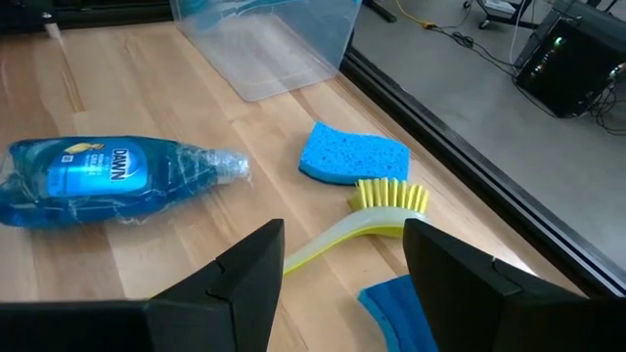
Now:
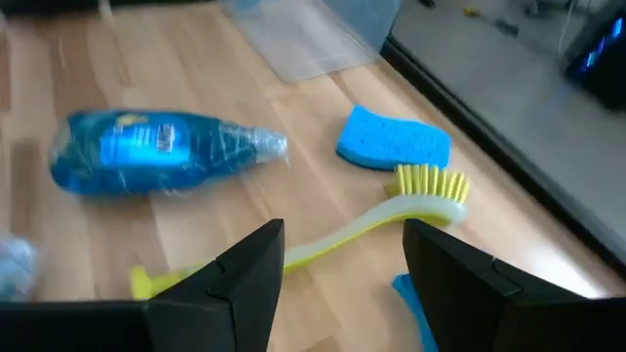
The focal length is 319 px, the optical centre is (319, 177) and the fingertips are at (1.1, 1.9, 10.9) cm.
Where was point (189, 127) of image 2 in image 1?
[145, 152]
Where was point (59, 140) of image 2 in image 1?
[1, 172]
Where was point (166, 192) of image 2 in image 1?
[123, 220]
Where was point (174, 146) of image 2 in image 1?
[130, 172]
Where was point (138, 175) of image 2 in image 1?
[90, 205]
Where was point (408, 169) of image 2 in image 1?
[369, 183]
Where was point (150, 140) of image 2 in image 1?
[103, 167]
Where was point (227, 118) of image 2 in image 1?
[185, 141]
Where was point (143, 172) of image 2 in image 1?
[96, 201]
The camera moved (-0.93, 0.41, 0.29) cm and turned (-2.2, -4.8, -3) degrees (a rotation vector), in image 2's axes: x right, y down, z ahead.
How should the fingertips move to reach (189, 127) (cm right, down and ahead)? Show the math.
Same point in image 1: (145, 152)
Lens distortion: small
With the camera's turn undone = (145, 152) rotated by (2.2, 4.8, 3) degrees = (179, 133)
Parallax in x = 179 - 189 = -10 px
Pixels from centre = 179 - 319 = -140 px
Depth = (focal length · move right - pixels from centre · move ahead) / parallax = (319 · (-0.93) - (-140) · 0.29) / (-10) = (-296.67 - (-40.6)) / (-10) = -256.07 / (-10) = 25.6 cm
Right of the camera = (x - centre x) · depth / focal length = (189 - 319) · 25.6 / 319 = -10.4 cm
Down from the camera = (y - centre y) · depth / focal length = (127 - 177) · 25.6 / 319 = -4.0 cm
From the fingertips = (right, down, depth) - fingertips = (-10.4, -4.0, 25.6) - (1.1, 1.9, 10.9) = (-11.5, -5.9, 14.7) cm
If I closed now, would that point be between the fingertips? no
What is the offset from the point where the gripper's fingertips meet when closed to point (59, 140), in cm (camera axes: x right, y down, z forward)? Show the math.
Same point in image 1: (1, 172)
Lens distortion: small
With the camera's turn undone = (1, 172) rotated by (2.2, 4.8, 3) degrees = (51, 146)
Parallax in x = 51 - 59 = -8 px, too small to triangulate
Depth ≈ 22.4 cm
Right of the camera ≈ -18.6 cm
Down from the camera ≈ -2.6 cm
From the fingertips = (right, down, depth) - fingertips = (-18.6, -2.6, 22.4) - (1.1, 1.9, 10.9) = (-19.7, -4.5, 11.5) cm
If I closed now, would that point be between the fingertips? no
